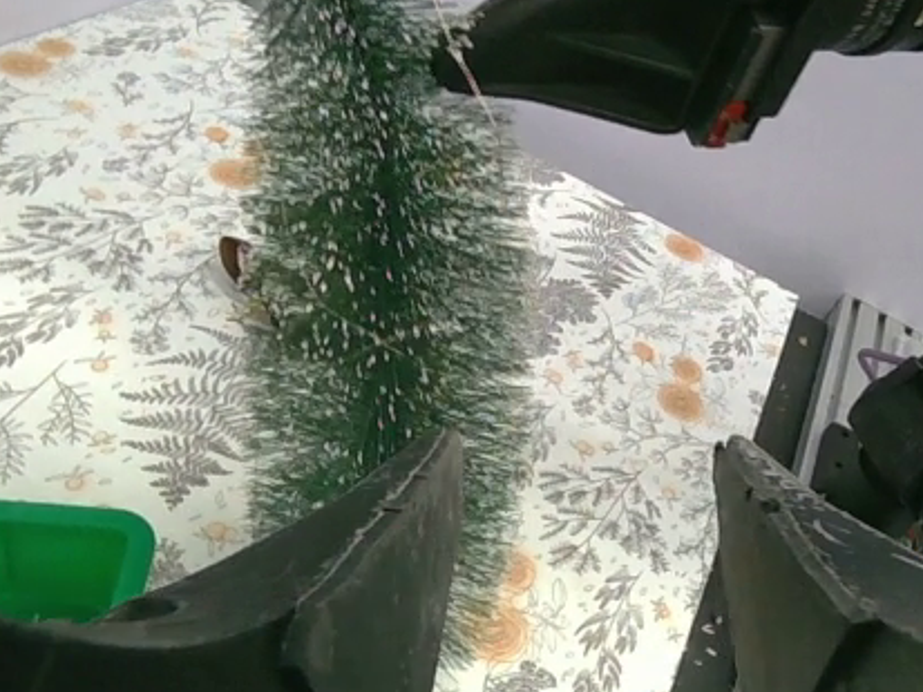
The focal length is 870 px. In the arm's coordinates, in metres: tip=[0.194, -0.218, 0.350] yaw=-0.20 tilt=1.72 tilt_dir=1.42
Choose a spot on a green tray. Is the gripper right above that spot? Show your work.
Green tray: at (27, 561)
Going straight down, the gripper lands: below the image
Offset right in the image ≈ -0.177 m
Offset up in the image ≈ 0.138 m
Image right, in the arm's axes = (cos(yaw), sin(yaw)) = (cos(-0.20), sin(-0.20)) = (0.980, -0.199)
Image up, in the arm's axes = (-sin(yaw), cos(yaw)) = (0.199, 0.980)
Move = offset right · image right + offset up · image up = -0.177 · (0.980, -0.199) + 0.138 · (0.199, 0.980) = (-0.146, 0.170) m
Goal = tip + move = (0.194, -0.218) + (-0.146, 0.170) = (0.048, -0.048) m
Length of the move = √((-0.146)² + 0.170²) = 0.224 m
Lined up (within 0.02 m)? 0.224 ≥ 0.02, so no
